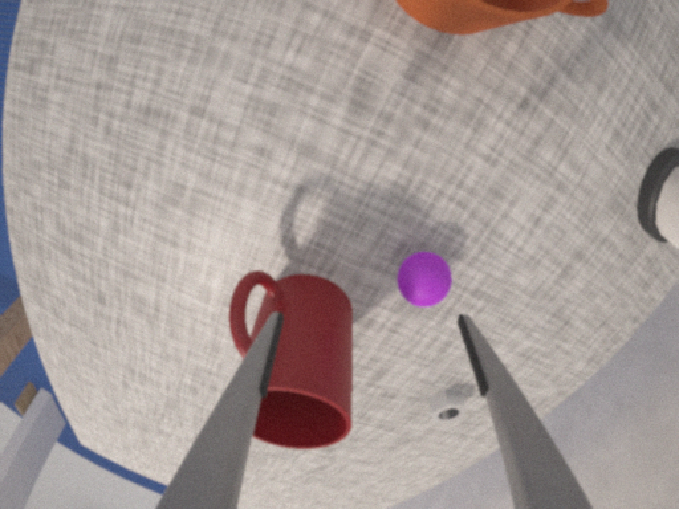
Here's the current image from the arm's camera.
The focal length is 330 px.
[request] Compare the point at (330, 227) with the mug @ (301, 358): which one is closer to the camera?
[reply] the mug @ (301, 358)
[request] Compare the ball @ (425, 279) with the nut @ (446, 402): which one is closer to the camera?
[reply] the ball
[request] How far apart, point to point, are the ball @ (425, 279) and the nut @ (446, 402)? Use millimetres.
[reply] 186 mm
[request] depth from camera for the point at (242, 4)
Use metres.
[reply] 0.154 m
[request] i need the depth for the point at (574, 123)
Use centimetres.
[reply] 18.1 cm
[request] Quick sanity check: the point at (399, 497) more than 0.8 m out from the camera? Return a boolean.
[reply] false
